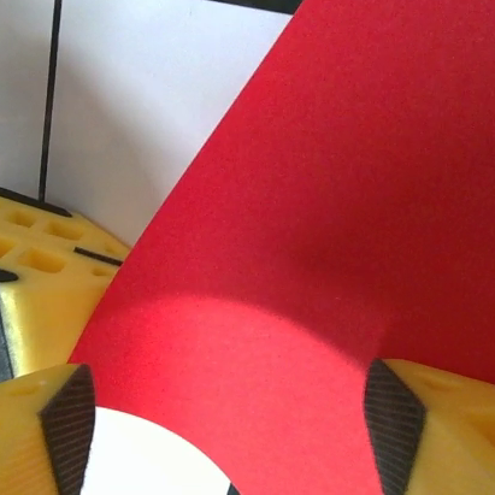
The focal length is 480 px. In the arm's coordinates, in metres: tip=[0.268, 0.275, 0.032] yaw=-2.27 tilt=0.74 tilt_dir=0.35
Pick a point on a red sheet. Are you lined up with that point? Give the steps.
Red sheet: at (377, 157)
Going straight down, the gripper lands at: (277, 357)
Offset right in the picture ≈ 0.022 m
Offset up in the picture ≈ 0.044 m
Picture right, in the arm's axes = (cos(yaw), sin(yaw)) = (cos(-2.27), sin(-2.27)) = (-0.644, -0.765)
Picture up, in the arm's axes = (-sin(yaw), cos(yaw)) = (0.765, -0.644)
Move = offset right * picture right + offset up * picture up = 0.022 * (-0.644, -0.765) + 0.044 * (0.765, -0.644) = (0.019, -0.045) m
Goal = tip + move = (0.268, 0.275) + (0.019, -0.045) = (0.287, 0.230) m
Distance to move = sqrt(0.019^2 + (-0.045)^2) = 0.049 m
Lined up (within 0.02 m)? 0.049 >= 0.02, so no
